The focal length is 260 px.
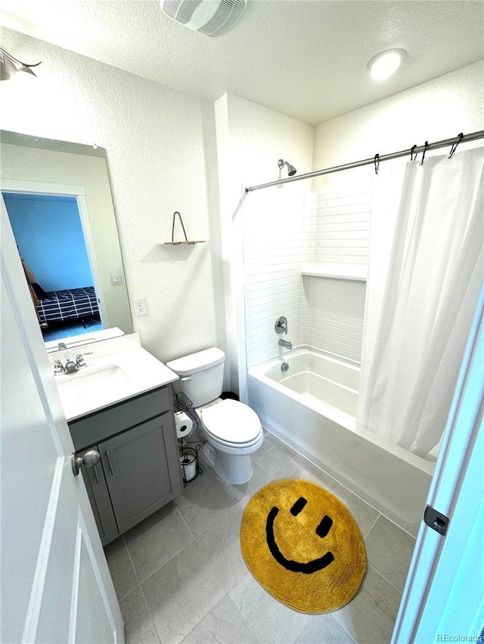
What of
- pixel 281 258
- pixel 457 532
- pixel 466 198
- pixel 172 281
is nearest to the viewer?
pixel 457 532

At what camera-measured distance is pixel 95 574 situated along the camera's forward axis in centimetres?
78

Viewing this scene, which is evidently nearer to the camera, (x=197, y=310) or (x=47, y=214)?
(x=47, y=214)

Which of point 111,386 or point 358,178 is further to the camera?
point 358,178

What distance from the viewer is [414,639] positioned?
0.68 m

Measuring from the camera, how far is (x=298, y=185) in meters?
2.27

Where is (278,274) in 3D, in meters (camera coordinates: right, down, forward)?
(0.32, -0.42, 2.30)

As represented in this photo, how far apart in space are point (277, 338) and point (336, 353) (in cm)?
58

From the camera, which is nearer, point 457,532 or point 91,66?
point 457,532

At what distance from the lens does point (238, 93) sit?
1703 millimetres

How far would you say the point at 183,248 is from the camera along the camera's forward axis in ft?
6.01

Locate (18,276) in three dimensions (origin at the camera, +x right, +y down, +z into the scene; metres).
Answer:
(-0.49, -0.10, 0.58)

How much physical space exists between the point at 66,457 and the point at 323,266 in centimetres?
229

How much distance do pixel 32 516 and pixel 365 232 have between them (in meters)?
2.33

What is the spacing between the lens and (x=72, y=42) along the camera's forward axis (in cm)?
122

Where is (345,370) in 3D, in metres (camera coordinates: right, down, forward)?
(0.92, 0.43, 2.32)

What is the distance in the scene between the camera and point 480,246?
1.08m

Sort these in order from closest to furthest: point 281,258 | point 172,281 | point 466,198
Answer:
point 466,198 < point 172,281 < point 281,258

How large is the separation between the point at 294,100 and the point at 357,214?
2.99 ft

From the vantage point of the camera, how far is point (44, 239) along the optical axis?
132cm

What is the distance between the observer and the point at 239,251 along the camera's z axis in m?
1.97

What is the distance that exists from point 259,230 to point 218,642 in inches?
89.0

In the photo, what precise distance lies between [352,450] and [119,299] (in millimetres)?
1700
